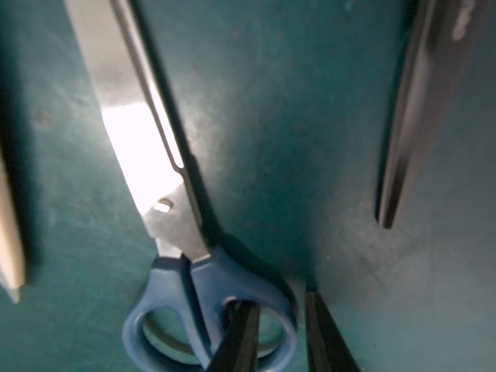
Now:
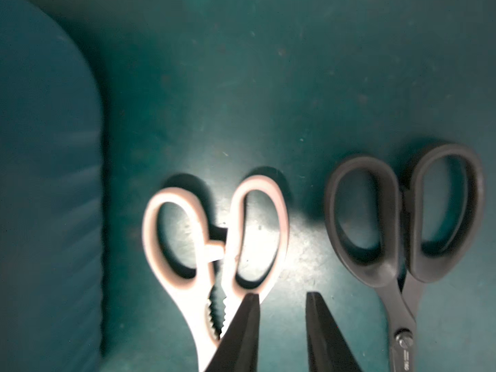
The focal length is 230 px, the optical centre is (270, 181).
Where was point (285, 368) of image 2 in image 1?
[170, 26]
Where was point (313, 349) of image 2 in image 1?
on the gripper
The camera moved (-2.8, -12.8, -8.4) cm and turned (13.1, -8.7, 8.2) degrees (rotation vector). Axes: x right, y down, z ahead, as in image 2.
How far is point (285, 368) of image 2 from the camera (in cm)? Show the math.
Match in image 1: (170, 26)
Lens distortion: small, but non-square pixels can throw off triangulation
Estimated depth ≈ 14.7 cm
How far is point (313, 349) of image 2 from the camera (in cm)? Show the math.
Match in image 1: it moves with the camera, so can't triangulate
Estimated depth ≈ 6.9 cm
